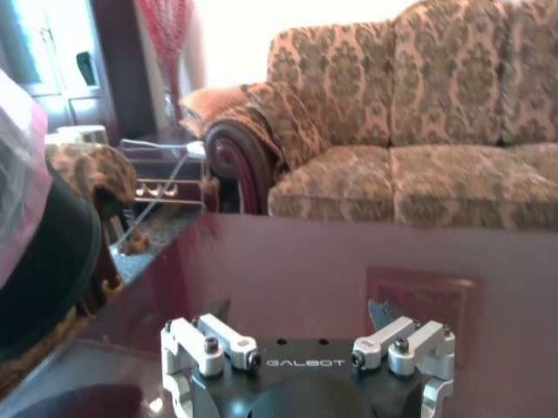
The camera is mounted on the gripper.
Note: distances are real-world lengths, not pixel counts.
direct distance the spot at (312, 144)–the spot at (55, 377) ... 1251 mm
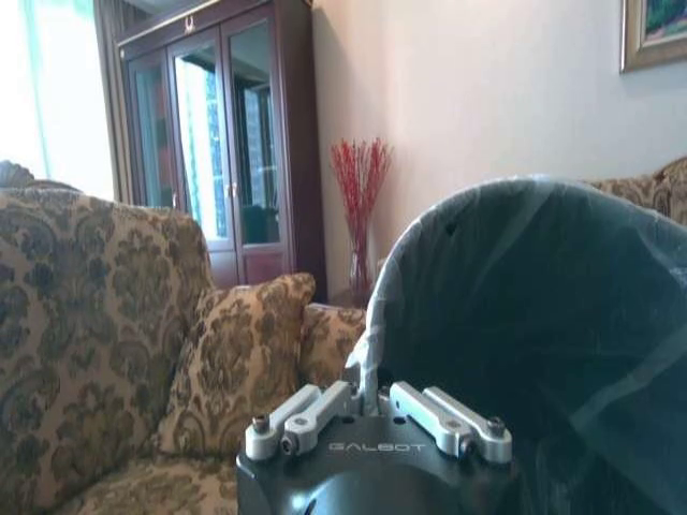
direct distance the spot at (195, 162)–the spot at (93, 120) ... 923 mm
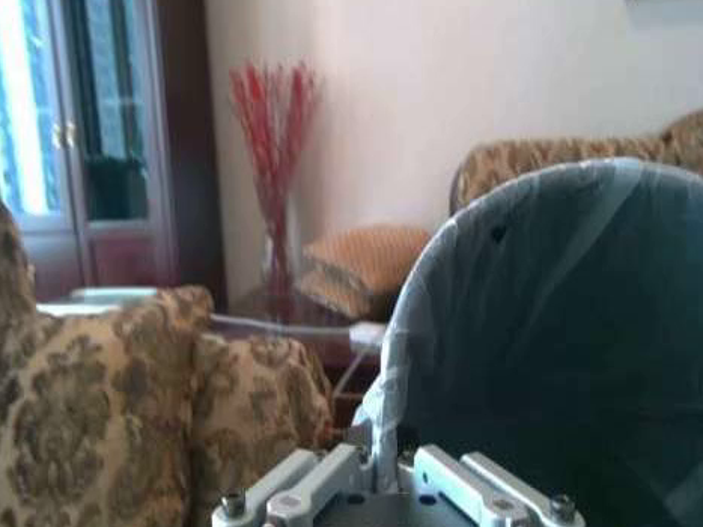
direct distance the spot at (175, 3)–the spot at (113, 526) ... 1797 mm
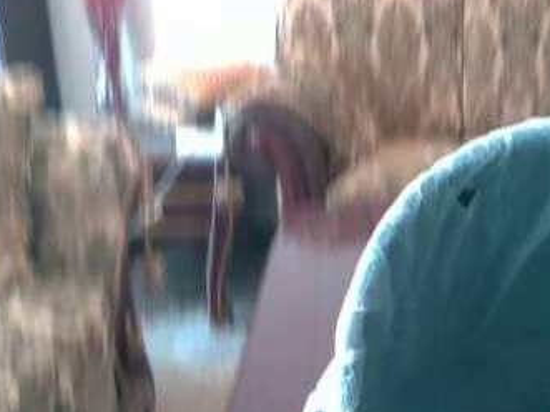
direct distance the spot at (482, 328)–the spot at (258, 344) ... 573 mm
